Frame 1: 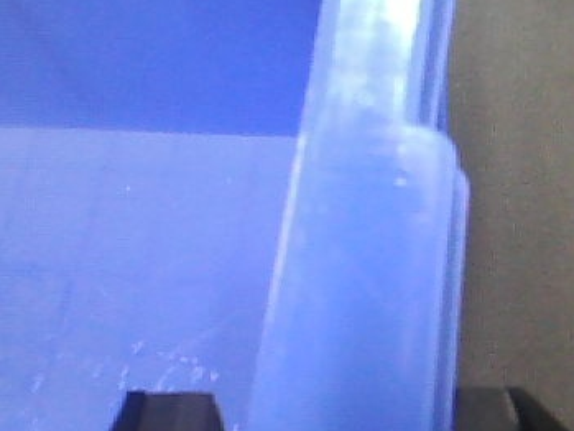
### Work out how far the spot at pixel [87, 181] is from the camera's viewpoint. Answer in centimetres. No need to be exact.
32 cm

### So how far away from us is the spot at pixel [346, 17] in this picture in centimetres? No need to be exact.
12 cm

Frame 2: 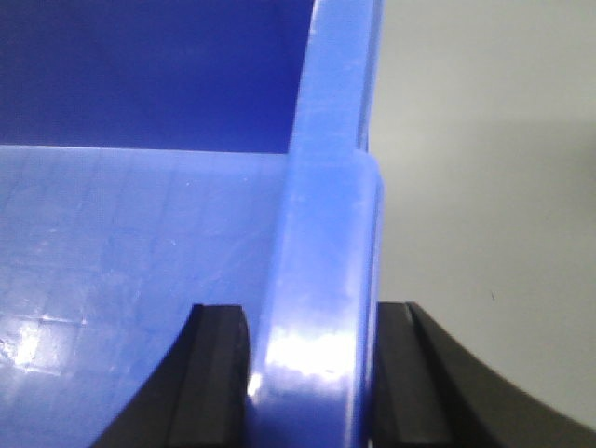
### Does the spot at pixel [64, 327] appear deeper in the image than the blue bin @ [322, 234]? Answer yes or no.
yes

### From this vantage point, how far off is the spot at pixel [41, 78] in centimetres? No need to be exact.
27 cm

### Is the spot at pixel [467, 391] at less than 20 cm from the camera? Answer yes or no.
yes

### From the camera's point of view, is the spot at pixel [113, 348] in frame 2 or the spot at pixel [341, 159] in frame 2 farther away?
the spot at pixel [113, 348] in frame 2

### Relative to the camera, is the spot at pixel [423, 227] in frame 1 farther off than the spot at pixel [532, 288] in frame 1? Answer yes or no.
no

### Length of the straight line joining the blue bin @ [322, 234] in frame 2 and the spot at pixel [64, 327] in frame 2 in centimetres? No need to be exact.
24 cm

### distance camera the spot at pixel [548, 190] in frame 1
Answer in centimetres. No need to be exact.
53 cm

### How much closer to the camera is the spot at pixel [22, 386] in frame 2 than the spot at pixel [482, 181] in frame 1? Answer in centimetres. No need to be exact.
25 cm

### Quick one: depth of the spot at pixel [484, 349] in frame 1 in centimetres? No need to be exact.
46 cm

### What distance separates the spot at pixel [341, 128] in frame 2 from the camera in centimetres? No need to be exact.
11 cm

